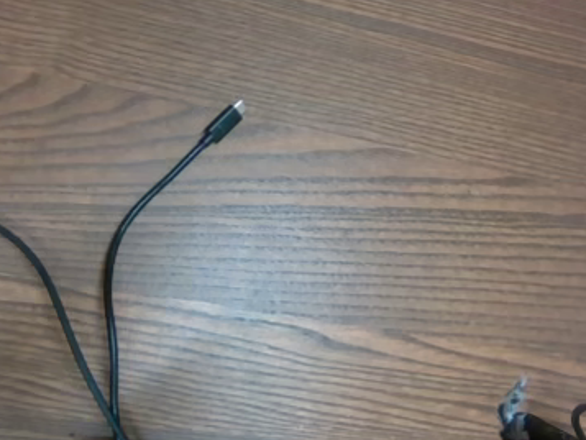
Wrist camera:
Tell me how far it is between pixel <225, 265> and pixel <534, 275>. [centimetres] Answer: 21.4 centimetres
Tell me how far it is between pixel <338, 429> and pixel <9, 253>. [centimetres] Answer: 21.6 centimetres
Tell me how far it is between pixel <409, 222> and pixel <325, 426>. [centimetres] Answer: 14.0 centimetres
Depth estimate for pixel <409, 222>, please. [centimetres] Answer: 35.8 centimetres
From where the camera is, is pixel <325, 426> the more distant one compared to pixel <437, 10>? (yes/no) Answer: No
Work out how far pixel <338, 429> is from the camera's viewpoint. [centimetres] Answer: 31.7 centimetres
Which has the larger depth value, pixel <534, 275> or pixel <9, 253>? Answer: Pixel <534, 275>
